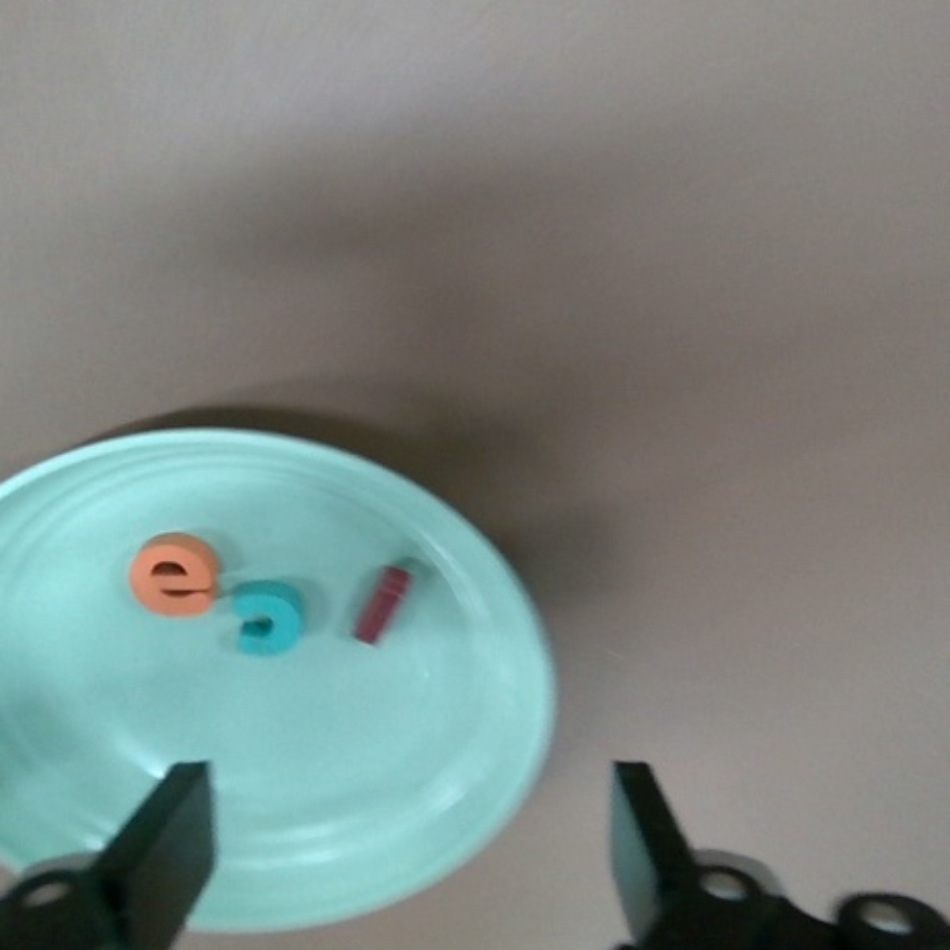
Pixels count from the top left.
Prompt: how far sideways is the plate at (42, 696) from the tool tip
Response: Left by 12.4 centimeters.

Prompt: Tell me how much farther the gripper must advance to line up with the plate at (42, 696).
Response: 8.8 centimeters.

